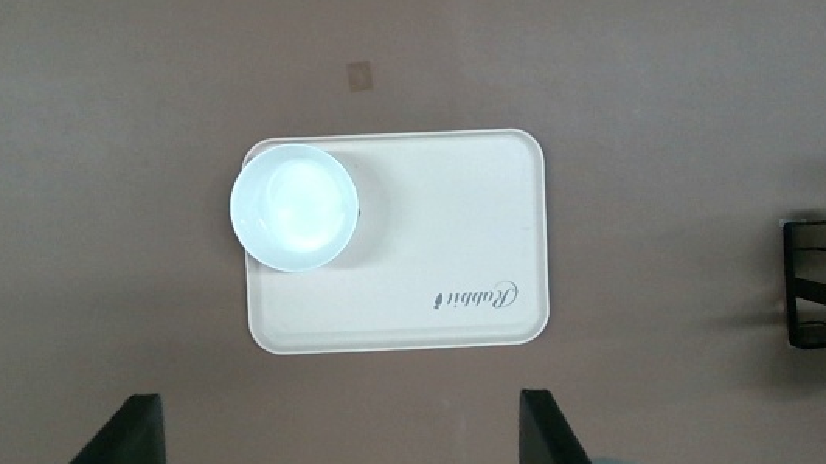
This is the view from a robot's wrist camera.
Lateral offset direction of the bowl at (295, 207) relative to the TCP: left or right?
left

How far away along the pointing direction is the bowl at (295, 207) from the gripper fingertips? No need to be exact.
around 43 cm

